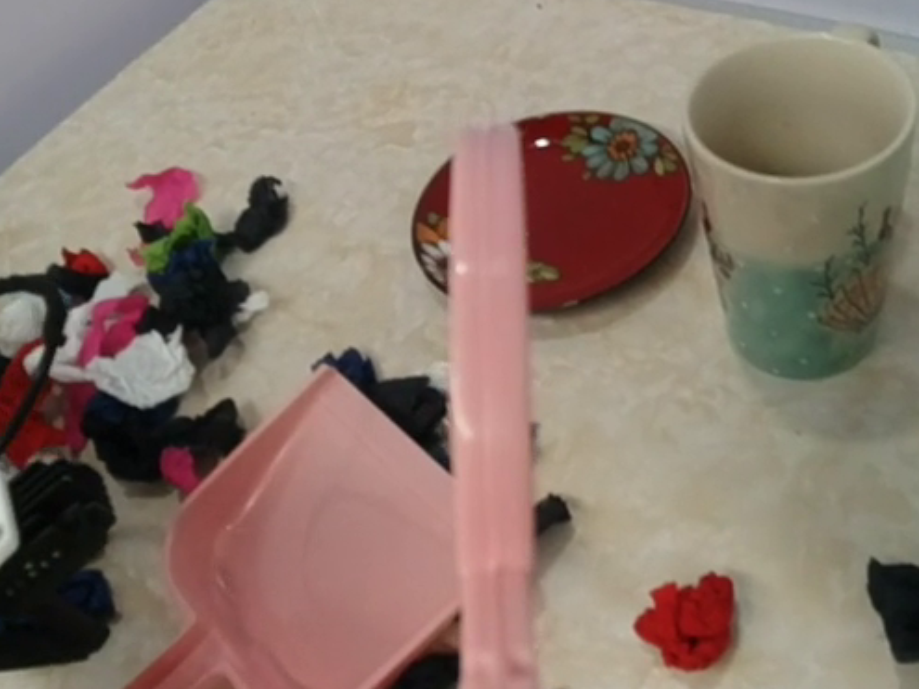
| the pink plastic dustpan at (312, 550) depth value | 42 centimetres. |
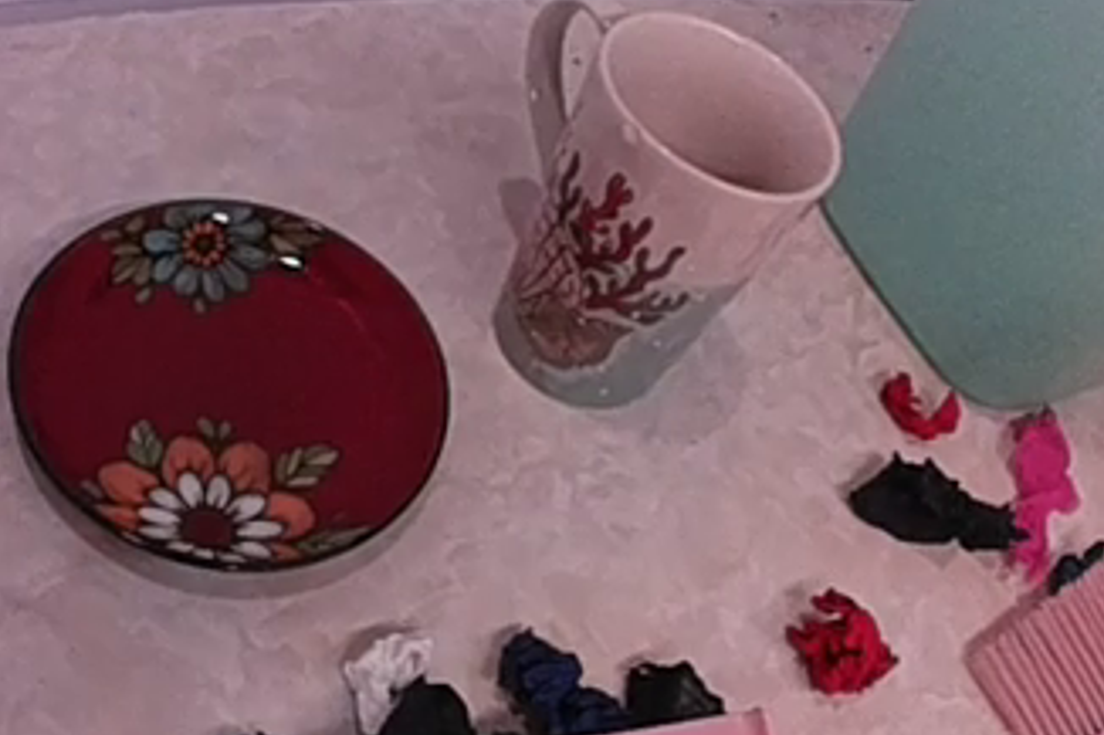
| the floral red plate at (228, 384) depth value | 43 centimetres. |
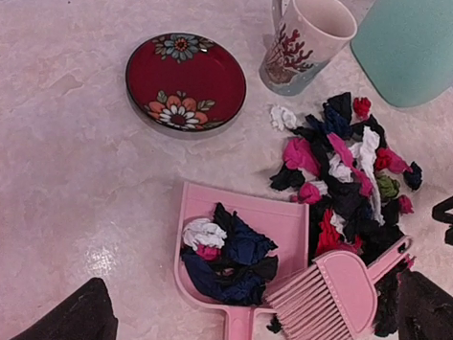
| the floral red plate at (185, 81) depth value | 44 centimetres. |
